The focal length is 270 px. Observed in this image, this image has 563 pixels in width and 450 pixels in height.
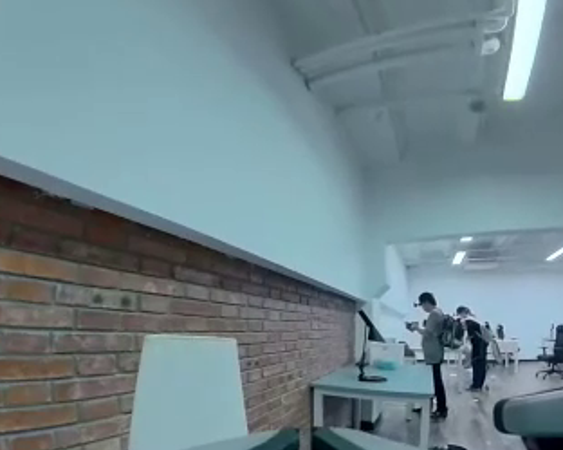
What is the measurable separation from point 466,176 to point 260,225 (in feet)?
8.61

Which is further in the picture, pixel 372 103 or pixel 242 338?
pixel 372 103

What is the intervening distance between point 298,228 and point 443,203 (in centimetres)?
205.2

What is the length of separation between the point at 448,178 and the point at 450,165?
0.17 metres

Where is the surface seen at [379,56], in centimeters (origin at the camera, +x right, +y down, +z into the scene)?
(60.1, -113.3, 167.5)

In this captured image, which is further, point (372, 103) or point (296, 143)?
point (372, 103)

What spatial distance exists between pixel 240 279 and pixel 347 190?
63.37 inches

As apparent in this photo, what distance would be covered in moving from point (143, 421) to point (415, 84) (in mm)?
2662

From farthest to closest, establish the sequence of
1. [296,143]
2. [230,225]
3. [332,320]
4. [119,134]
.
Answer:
[332,320]
[296,143]
[230,225]
[119,134]

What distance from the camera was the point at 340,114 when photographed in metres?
2.52

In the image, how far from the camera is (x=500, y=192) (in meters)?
2.40

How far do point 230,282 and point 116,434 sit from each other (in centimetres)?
69.6

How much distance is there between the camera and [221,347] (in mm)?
321

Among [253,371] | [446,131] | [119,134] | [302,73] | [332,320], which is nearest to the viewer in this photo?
[119,134]

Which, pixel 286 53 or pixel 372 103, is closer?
pixel 286 53

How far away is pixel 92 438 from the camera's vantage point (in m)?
0.50

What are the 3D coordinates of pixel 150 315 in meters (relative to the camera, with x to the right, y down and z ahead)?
(-0.410, 0.259, 0.778)

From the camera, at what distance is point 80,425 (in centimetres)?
49.0

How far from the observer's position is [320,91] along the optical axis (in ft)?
7.14

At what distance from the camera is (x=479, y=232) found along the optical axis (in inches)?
94.01

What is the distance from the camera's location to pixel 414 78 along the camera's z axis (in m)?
2.06

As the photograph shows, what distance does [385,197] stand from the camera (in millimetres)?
3034

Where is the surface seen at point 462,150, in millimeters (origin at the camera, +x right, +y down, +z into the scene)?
(2011, -944, 2772)
